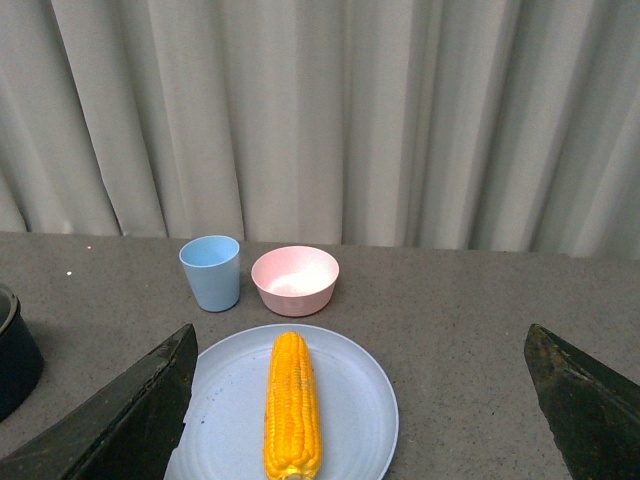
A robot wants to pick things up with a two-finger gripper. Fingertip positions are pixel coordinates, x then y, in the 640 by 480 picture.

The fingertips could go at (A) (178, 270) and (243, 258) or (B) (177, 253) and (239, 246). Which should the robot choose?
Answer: A

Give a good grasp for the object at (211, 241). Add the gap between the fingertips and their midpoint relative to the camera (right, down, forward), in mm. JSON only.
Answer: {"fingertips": [[178, 274], [245, 262]], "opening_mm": 90, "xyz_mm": [-147, 32, 542]}

